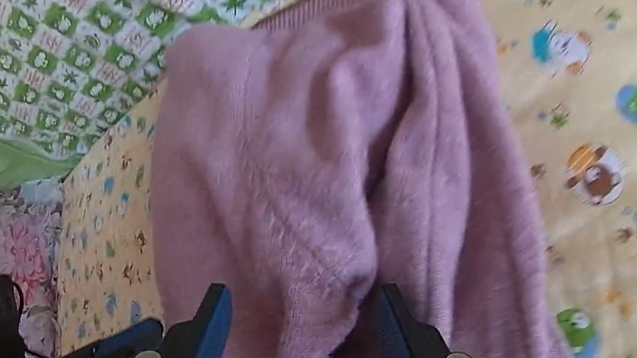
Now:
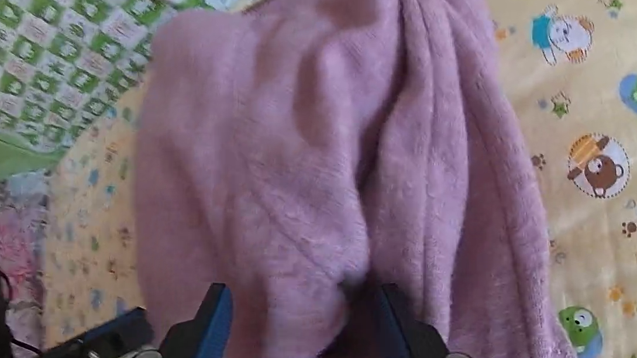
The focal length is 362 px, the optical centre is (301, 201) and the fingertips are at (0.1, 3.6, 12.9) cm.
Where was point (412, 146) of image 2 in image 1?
[417, 159]
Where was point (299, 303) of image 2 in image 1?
[312, 306]
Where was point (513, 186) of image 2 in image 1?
[512, 196]
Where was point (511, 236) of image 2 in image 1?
[509, 243]
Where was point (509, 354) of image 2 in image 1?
[506, 353]
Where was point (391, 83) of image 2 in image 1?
[397, 100]
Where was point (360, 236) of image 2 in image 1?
[369, 243]
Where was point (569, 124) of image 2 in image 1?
[567, 135]
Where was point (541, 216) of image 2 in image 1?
[537, 225]
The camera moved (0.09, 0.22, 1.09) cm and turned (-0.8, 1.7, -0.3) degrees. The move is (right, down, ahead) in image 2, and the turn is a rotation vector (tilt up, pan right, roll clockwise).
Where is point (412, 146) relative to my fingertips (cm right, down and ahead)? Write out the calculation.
Match in image 1: (417, 159)
Lens distortion: small
Without the rotation = (417, 159) rotated by (0.8, -1.7, 0.3) degrees = (406, 155)
Parallax in y = 155 - 146 = 9 px, too small to triangulate
Estimated depth ~ 12.1 cm
Right of the camera ~ 3.9 cm
Down from the camera ~ -1.9 cm
Offset = (right, down, depth) - fingertips = (3.9, -1.9, 12.1) - (0.1, 3.6, 12.9) = (3.8, -5.5, -0.8) cm
Between the fingers? no
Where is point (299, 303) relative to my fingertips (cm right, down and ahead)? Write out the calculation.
Match in image 1: (312, 306)
Lens distortion: small
Without the rotation = (312, 306) rotated by (0.8, -1.7, 0.3) degrees = (301, 301)
Parallax in x = 301 - 299 = 2 px, too small to triangulate
Estimated depth ~ 11.6 cm
Right of the camera = (x - centre x) * depth / focal length = (299 - 301) * 11.6 / 362 = -0.1 cm
Down from the camera = (y - centre y) * depth / focal length = (303 - 201) * 11.6 / 362 = 3.3 cm
Offset = (right, down, depth) - fingertips = (-0.1, 3.3, 11.6) - (0.1, 3.6, 12.9) = (-0.2, -0.3, -1.3) cm
Between the fingers? yes
